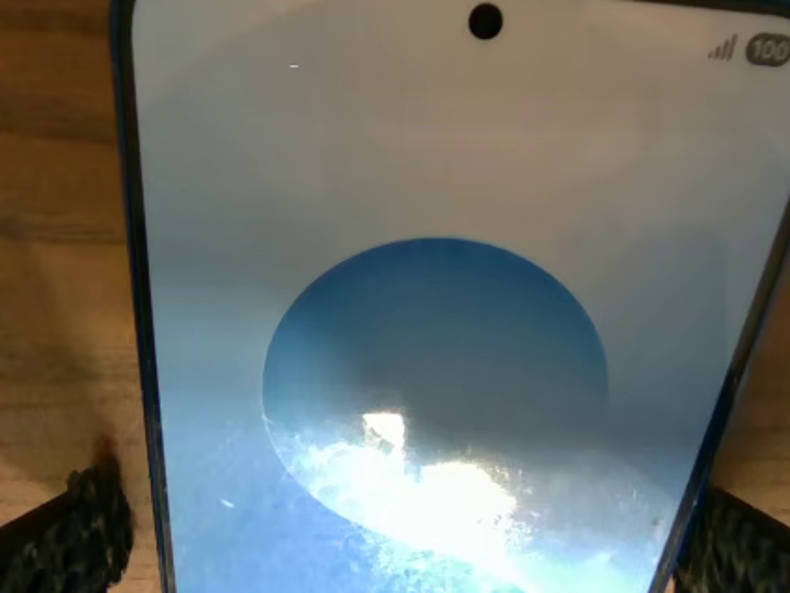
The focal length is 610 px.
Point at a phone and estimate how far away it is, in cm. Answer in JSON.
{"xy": [472, 166], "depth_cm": 6.8}
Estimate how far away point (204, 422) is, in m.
0.081
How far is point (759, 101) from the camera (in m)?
0.067
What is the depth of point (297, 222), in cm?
7.1
